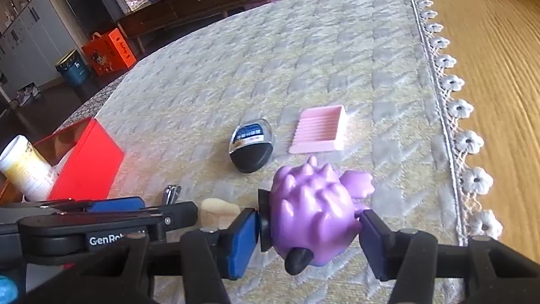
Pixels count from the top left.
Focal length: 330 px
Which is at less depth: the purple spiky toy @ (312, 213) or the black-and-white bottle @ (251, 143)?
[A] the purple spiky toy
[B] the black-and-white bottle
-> A
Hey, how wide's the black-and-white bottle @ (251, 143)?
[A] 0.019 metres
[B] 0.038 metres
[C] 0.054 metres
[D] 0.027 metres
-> B
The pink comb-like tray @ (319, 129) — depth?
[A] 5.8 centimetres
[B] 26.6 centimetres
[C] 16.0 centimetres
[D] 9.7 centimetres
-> B
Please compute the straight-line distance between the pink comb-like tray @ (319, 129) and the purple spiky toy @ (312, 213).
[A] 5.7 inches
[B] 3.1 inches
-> A
